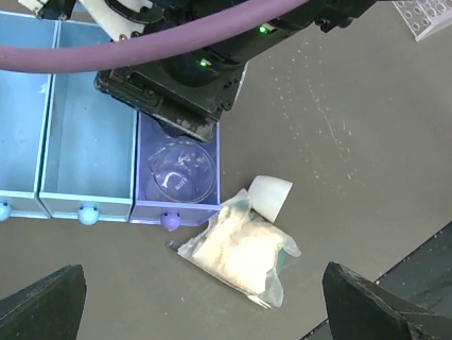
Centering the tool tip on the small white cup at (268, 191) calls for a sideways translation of 7 centimeters right.
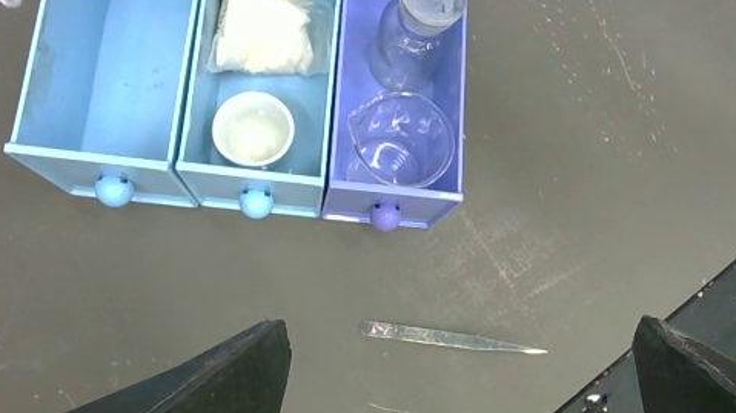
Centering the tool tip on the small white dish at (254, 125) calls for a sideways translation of 12 centimeters left.
